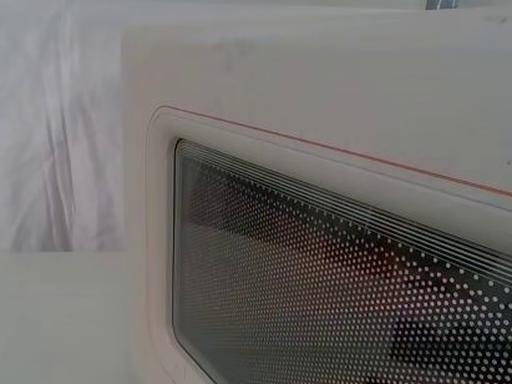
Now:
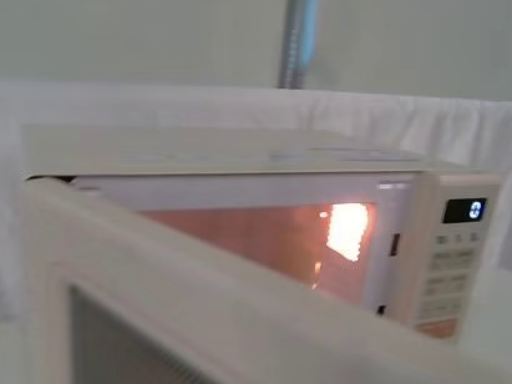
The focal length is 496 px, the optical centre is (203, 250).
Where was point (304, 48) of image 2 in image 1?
out of view
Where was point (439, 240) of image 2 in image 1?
out of view
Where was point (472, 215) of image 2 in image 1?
out of view
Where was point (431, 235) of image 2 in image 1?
out of view
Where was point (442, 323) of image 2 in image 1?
out of view
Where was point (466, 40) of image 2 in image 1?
out of view
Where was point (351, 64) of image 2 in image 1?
out of view
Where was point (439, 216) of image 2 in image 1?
out of view
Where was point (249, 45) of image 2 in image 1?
out of view
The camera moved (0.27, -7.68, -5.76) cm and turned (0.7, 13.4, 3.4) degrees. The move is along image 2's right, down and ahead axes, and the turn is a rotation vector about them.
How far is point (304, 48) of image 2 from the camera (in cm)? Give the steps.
Same point in image 1: out of view, so can't triangulate
Depth by eye: about 97.4 cm
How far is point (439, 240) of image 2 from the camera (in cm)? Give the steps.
Same point in image 1: out of view, so can't triangulate
Depth by eye: about 46.4 cm
